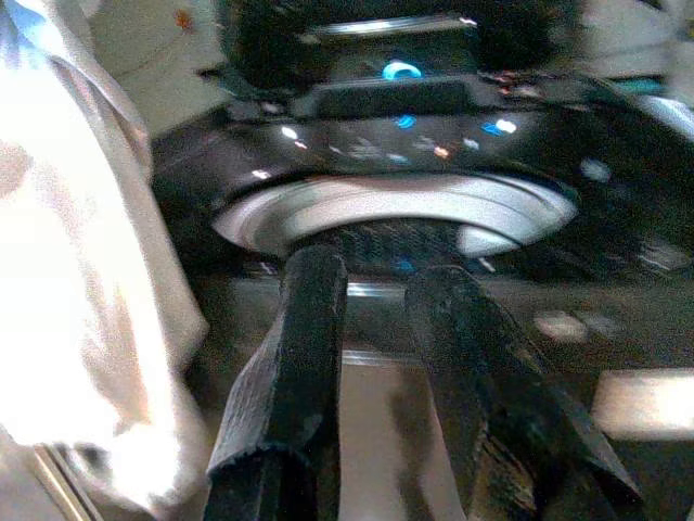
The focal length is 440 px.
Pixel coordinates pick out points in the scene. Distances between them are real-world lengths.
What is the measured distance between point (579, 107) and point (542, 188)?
0.106m

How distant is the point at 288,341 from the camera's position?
6.6 cm

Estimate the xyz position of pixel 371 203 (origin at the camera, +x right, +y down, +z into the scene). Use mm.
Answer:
(41, -82, 705)

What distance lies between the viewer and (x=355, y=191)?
27.54 inches

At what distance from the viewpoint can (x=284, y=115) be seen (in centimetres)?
63.3

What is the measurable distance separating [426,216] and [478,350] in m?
0.638

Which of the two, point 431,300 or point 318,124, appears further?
point 318,124

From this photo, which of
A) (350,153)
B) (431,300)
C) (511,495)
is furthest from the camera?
(350,153)

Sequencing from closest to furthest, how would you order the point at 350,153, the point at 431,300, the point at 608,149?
1. the point at 431,300
2. the point at 608,149
3. the point at 350,153

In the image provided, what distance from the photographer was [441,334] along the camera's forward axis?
3.10 inches

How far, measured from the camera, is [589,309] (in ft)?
0.920

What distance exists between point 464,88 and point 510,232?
0.214 m

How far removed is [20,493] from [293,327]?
1.634ft

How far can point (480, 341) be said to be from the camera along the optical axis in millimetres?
68

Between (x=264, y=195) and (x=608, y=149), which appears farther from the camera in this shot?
(x=264, y=195)

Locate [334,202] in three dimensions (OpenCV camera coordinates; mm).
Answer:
(-19, -84, 712)

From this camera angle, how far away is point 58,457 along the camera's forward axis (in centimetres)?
43.4

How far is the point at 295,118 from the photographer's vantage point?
0.635 metres

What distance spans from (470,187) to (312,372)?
2.006ft

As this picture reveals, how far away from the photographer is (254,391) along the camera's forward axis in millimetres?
61

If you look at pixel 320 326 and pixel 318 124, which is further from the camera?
pixel 318 124

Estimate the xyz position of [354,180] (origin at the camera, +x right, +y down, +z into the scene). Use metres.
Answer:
(0.013, -0.116, 0.690)
